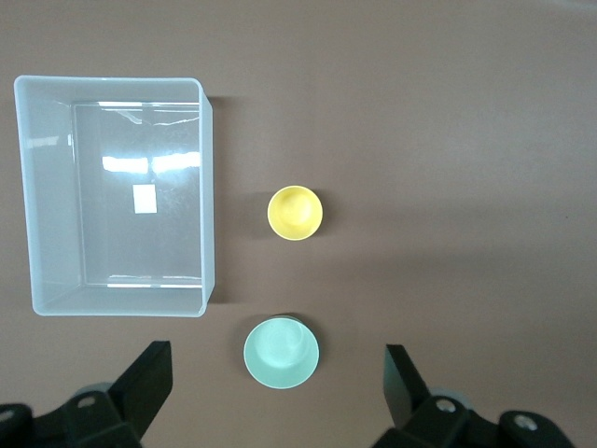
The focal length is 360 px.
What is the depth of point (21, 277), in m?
0.595
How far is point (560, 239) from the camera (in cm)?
60.4
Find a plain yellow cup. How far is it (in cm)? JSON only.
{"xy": [295, 210], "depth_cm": 58.7}
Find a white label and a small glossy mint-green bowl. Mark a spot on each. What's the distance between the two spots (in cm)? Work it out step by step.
White label: pixel (144, 193), depth ≈ 58.2 cm
Small glossy mint-green bowl: pixel (281, 345), depth ≈ 61.8 cm
Difference in the image plane ≈ 33.8 cm
Depth difference = 61.8 − 58.2 = 3.6 cm
Total distance = √(difference in the image plane² + depth difference²) = √(33.8² + 3.6²) = 34.0 cm
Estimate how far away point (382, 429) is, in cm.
64.1
